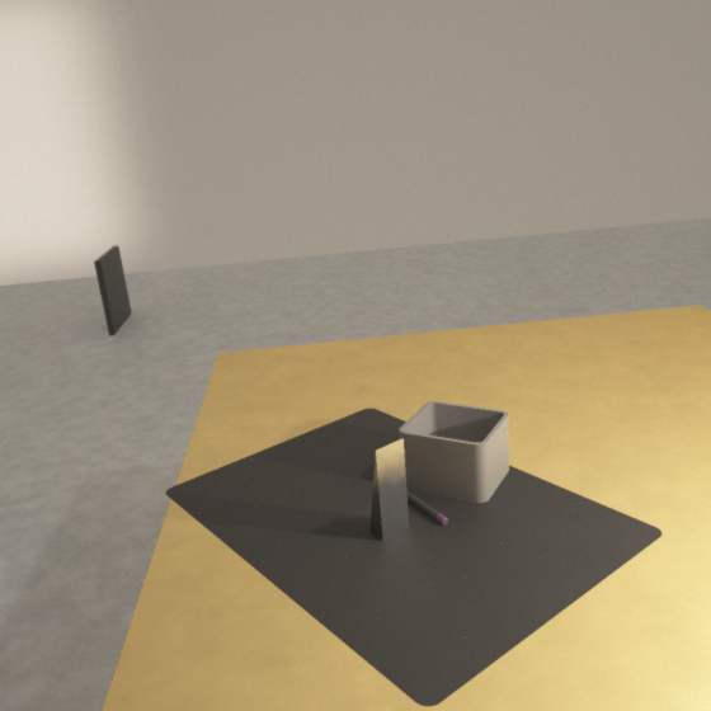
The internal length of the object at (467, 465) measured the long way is 110mm.
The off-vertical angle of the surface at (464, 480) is 0°.
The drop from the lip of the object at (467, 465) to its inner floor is 77mm.
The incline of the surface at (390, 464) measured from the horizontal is 90°.
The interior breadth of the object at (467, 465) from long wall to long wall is 96mm.
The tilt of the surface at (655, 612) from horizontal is 0°.
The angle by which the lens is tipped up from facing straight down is 70°.
